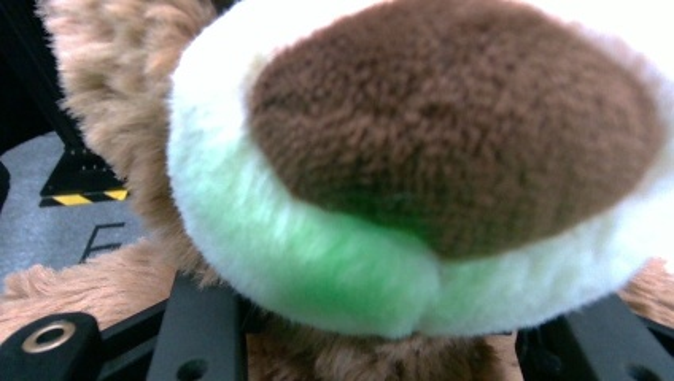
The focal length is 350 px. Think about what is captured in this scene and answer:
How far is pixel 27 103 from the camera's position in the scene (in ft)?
3.958

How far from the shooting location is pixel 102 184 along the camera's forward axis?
1.313 metres

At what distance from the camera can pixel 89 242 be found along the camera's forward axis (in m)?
1.157

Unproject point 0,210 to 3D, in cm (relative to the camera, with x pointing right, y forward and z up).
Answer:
(-118.4, 120.8, -7.0)

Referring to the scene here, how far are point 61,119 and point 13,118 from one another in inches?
6.36

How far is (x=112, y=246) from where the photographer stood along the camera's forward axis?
1152mm

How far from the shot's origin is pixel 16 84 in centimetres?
114.2

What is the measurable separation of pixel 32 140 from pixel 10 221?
1.276ft

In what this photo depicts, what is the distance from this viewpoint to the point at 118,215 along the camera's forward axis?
124.5cm

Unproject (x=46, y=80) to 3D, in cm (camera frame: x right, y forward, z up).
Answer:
(-95.1, 112.2, 36.3)

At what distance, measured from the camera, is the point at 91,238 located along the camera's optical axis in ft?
3.816

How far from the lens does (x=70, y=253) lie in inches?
44.38

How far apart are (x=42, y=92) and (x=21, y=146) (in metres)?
0.396

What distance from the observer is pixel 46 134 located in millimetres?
1324

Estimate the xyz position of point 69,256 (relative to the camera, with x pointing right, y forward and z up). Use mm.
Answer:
(-878, 1121, -216)

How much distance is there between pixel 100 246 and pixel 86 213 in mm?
182
